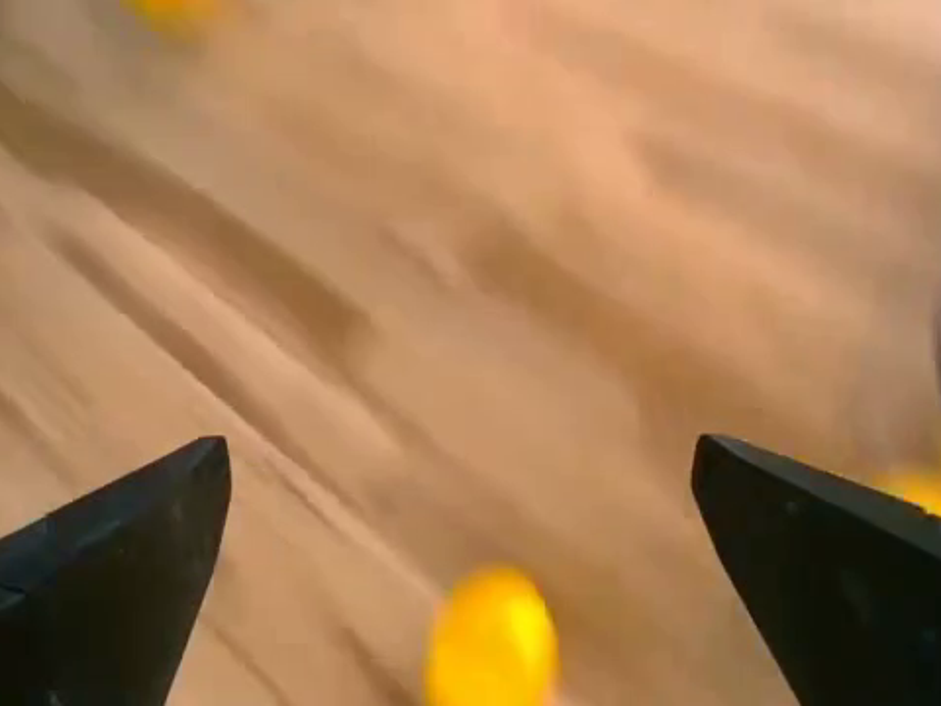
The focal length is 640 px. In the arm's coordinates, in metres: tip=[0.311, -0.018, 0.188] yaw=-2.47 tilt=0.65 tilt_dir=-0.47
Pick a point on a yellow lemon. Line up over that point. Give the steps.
Yellow lemon: at (495, 644)
Spot straight below the gripper: (565, 484)
Gap right in the picture ≈ -0.027 m
Gap up in the picture ≈ -0.063 m
Picture right, in the arm's axes = (cos(yaw), sin(yaw)) = (cos(-2.47), sin(-2.47)) = (-0.783, -0.622)
Picture up, in the arm's axes = (-sin(yaw), cos(yaw)) = (0.622, -0.783)
Move = gap right × picture right + gap up × picture up = -0.027 × (-0.783, -0.622) + (-0.063) × (0.622, -0.783) = (-0.018, 0.066) m
Target = tip + move = (0.311, -0.018) + (-0.018, 0.066) = (0.293, 0.048) m
Distance to move = √((-0.018)² + 0.066²) = 0.068 m
Lined up to begin with (within 0.02 m)? 0.068 ≥ 0.02, so no
